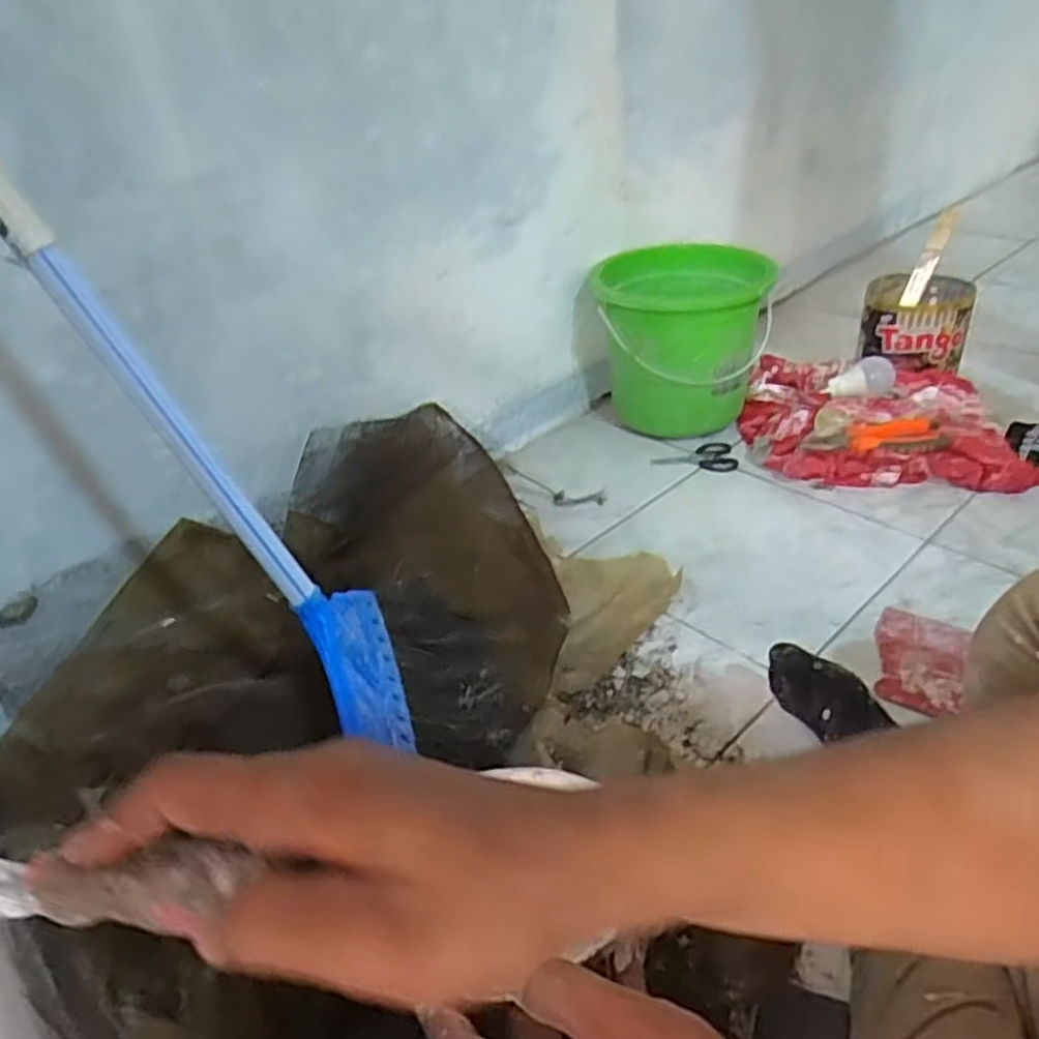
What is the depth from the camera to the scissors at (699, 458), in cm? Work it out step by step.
Edges: (651, 460), (738, 460)
Physical size parallel to the image plane: about 12.4 cm
Apparent size = 738 - 651 = 87 px
Focal length: about 790 px
Depth = focal length * physical size / apparent size = 790 * 12.4 / 87 = 112.6 cm
